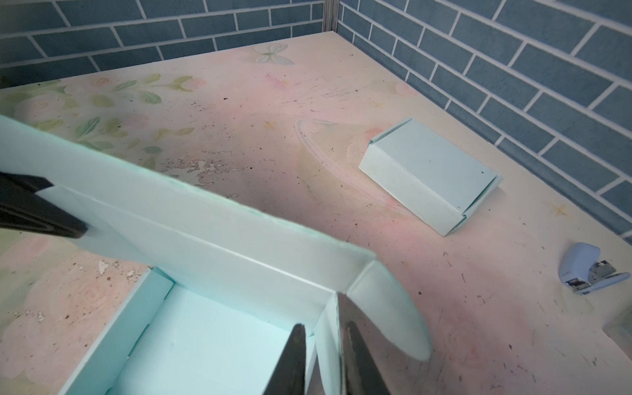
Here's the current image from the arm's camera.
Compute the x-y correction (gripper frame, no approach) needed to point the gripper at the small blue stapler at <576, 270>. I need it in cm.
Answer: right by 29.9, down by 9.1
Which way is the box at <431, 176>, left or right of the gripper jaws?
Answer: right
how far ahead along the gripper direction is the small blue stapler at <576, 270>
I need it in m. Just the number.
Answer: 0.135
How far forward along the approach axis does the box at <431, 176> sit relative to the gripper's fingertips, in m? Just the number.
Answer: 0.213
